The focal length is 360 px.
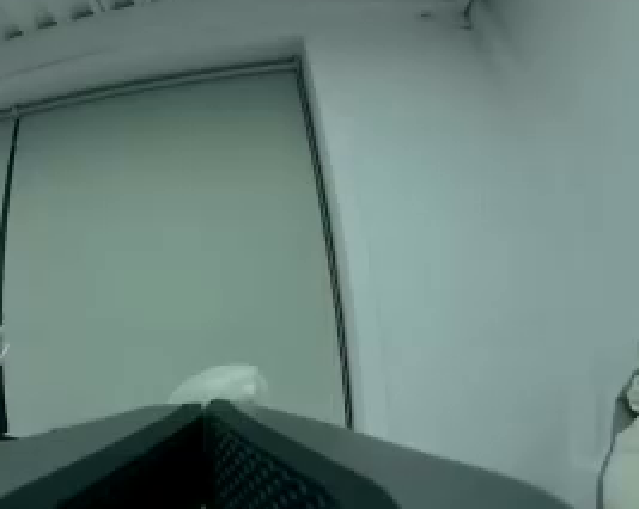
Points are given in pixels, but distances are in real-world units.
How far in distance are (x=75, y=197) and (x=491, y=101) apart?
2217mm

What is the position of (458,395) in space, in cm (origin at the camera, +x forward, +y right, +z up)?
(144.1, 56.5, -55.3)

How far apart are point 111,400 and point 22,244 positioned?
968 mm

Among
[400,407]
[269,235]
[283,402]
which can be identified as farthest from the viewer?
[269,235]

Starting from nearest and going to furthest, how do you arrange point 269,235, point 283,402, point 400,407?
point 400,407 < point 283,402 < point 269,235

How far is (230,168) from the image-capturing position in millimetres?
1721

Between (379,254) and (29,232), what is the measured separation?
1757 mm

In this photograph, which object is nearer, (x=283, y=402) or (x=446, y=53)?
(x=283, y=402)

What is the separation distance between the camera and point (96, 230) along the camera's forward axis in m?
1.561

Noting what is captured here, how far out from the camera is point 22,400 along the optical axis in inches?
52.48

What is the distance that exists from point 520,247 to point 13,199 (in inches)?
102.17

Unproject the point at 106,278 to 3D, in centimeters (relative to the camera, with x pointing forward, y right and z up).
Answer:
(152.3, -100.4, -13.1)

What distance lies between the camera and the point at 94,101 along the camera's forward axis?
1708 mm

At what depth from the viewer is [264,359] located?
1557 millimetres

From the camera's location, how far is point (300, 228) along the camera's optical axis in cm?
170.4

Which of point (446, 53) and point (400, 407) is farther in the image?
point (446, 53)

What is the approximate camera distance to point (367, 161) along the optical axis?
160.0 cm

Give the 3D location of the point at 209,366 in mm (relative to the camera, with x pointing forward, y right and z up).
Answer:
(1517, -465, -506)

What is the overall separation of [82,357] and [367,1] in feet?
7.646

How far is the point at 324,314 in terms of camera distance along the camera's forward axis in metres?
1.635

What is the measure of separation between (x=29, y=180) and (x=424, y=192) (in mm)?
2060

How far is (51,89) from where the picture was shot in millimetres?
1584

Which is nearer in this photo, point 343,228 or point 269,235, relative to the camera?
point 343,228
